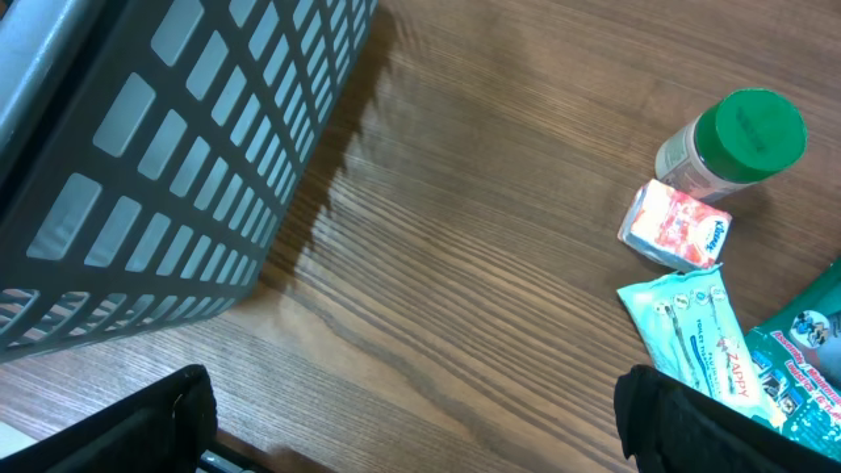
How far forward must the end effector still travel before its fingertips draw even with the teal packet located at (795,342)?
194 mm
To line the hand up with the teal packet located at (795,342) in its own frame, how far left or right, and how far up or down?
right by 297 mm, down by 149 mm
